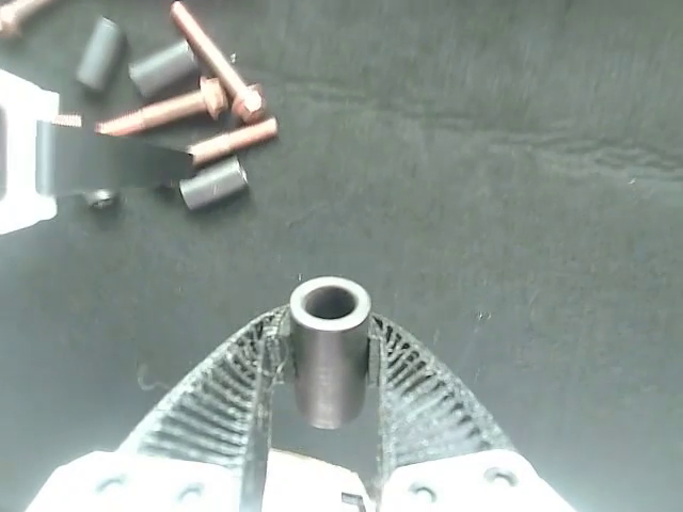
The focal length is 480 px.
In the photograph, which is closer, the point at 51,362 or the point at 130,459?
the point at 130,459

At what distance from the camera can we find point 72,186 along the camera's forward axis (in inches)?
5.86

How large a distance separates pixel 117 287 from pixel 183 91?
0.388ft

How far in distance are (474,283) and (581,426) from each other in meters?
0.105

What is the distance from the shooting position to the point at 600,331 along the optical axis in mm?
291

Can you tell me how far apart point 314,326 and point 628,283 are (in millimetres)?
255

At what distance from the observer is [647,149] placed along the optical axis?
0.974 ft

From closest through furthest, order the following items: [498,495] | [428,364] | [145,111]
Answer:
[498,495], [428,364], [145,111]

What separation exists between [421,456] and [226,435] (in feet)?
0.114

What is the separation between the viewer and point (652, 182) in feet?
0.972

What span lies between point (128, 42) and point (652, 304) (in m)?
0.345

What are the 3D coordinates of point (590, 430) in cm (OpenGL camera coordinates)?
(15.0, -10.8, -28.8)

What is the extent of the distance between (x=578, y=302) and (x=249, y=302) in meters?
0.196

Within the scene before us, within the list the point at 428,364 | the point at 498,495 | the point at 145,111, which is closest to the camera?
the point at 498,495

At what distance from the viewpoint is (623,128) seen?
297 millimetres

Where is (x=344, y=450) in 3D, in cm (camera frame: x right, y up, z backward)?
(0.4, -11.6, -28.0)

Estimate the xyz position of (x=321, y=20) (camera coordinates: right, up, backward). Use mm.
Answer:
(-9, 134, -285)

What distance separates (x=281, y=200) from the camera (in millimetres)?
283

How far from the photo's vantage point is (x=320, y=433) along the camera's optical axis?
279 mm

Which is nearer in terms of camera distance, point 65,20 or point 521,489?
point 521,489

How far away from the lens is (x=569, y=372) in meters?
0.290

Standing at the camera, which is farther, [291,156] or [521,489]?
[291,156]

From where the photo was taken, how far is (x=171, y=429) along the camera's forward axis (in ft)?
0.286
